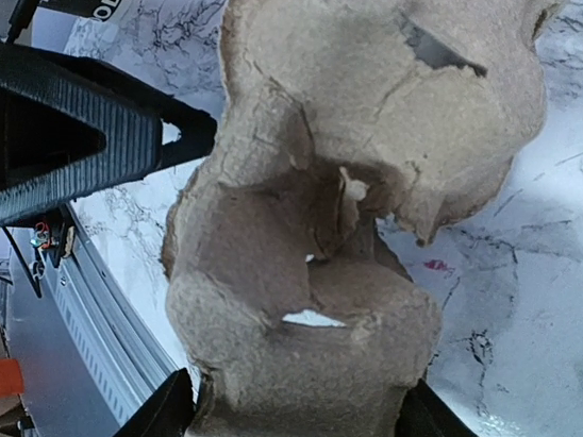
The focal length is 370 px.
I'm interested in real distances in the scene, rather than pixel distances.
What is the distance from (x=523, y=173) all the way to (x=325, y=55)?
0.091 meters

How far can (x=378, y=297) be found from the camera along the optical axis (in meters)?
0.073

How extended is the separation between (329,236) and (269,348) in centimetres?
3.1

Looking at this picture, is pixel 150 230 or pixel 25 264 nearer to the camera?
pixel 150 230

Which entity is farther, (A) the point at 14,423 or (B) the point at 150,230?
(A) the point at 14,423

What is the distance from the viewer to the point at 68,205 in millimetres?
356

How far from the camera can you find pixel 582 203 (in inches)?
3.91

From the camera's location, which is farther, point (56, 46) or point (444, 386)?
point (56, 46)

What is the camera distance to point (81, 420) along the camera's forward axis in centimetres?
33.4

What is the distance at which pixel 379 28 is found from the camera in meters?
0.059

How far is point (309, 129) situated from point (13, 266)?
70.8 cm

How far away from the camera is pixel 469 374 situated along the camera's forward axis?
119mm

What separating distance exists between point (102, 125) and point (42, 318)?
0.473 meters

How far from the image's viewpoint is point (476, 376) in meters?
0.118

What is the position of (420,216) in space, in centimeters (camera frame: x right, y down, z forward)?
(3.1, 0.0, 8.4)

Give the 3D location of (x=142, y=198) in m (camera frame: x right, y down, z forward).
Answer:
(-0.110, -0.014, 0.254)

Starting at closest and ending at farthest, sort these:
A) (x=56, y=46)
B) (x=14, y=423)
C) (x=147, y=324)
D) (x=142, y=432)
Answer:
(x=142, y=432) < (x=147, y=324) < (x=56, y=46) < (x=14, y=423)

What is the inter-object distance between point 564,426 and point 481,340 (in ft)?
0.165

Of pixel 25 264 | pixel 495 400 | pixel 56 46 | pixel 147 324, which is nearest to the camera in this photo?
pixel 495 400

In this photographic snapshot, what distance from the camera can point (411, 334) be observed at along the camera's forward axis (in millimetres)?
71

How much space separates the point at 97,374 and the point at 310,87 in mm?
348

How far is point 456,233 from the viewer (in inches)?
5.00

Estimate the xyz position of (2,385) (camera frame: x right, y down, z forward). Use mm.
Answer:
(-552, 329, 503)
